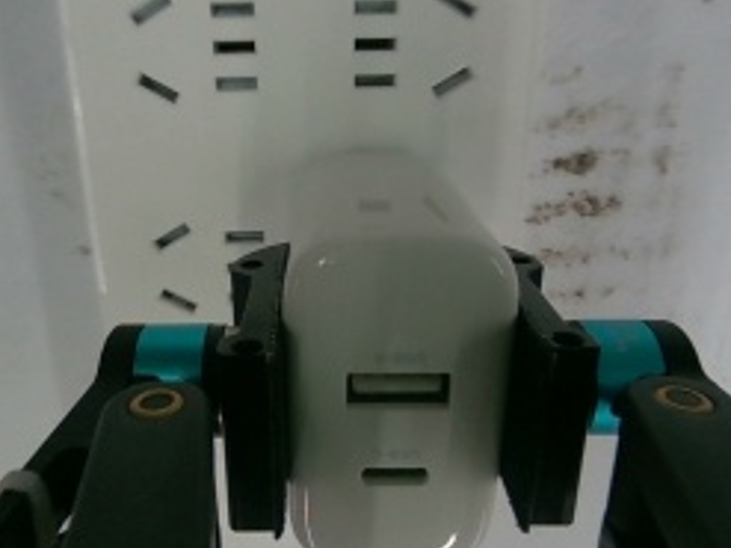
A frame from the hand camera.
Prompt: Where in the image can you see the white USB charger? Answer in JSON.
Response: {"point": [398, 395]}

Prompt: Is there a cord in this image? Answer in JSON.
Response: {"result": false}

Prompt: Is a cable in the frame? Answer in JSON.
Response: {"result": false}

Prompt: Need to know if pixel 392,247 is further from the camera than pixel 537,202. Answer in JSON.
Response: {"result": false}

